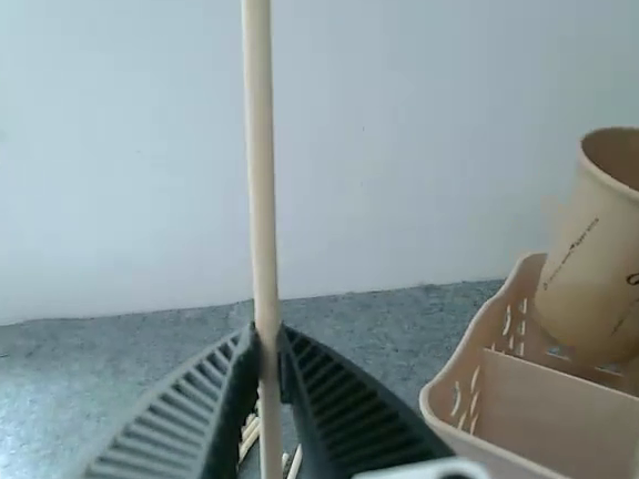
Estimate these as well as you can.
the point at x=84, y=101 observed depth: 18 inches
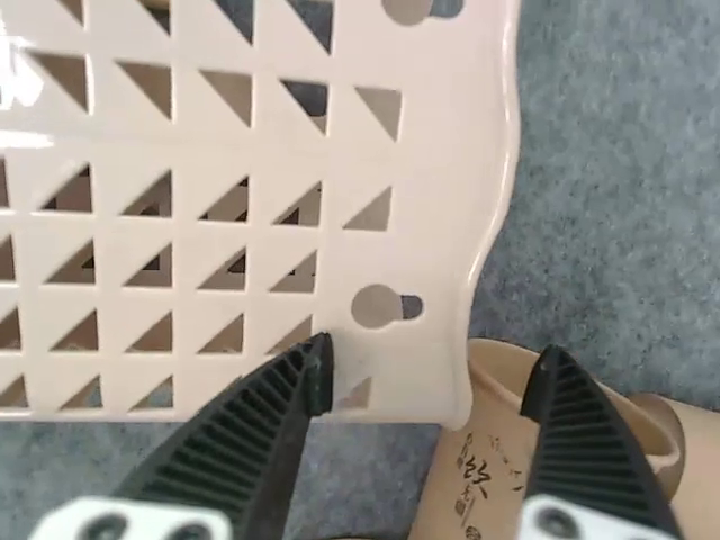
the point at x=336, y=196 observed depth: 5 inches
